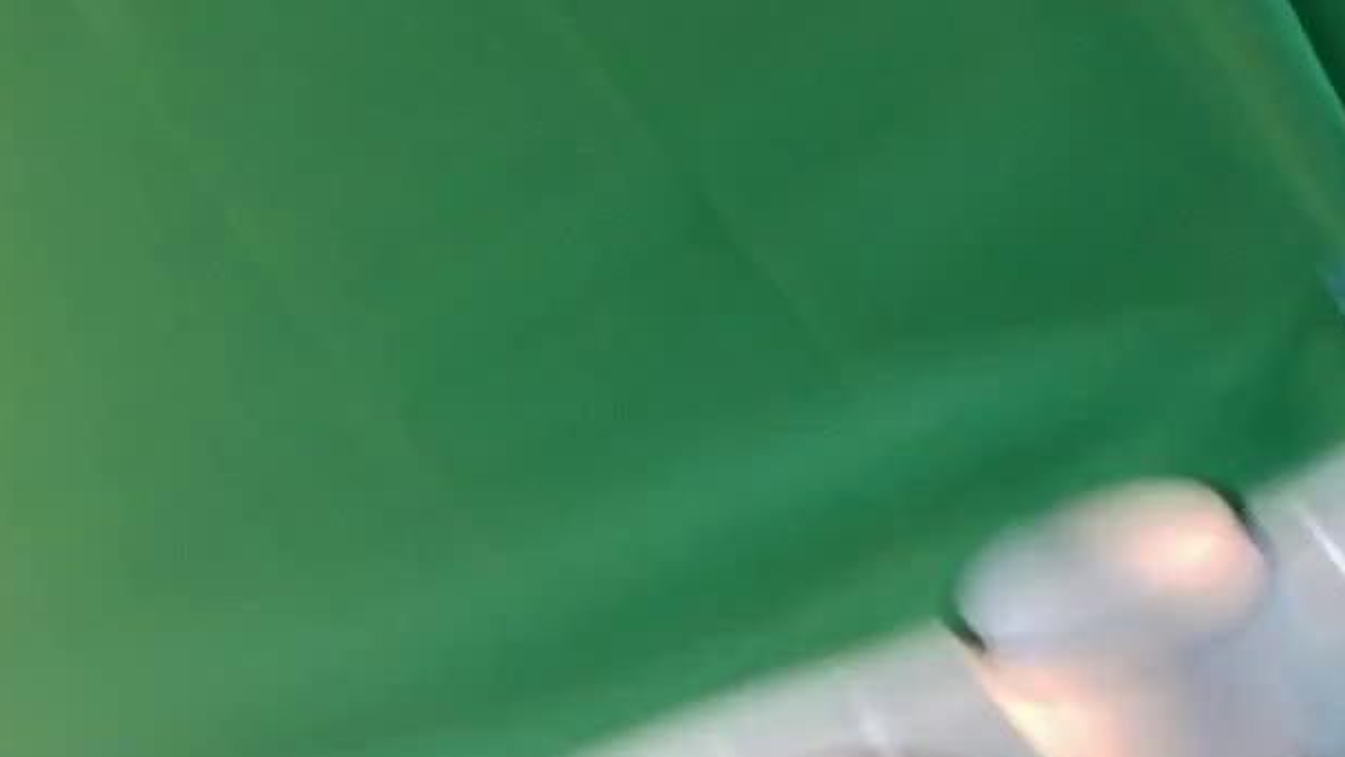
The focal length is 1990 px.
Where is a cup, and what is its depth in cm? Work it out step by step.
Pixel: (1114, 601)
Edge pixels: (1028, 741), (1272, 619)
Span in pixels = √((1272 − 1028)² + (741 − 619)²) = 273 px
Real span ≈ 6.7 cm
Depth = focal length × real span ÷ span in pixels = 1990 × 6.7 ÷ 273 = 48.8 cm
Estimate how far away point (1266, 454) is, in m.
0.659
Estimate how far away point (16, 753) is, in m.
0.766
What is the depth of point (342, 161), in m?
0.687
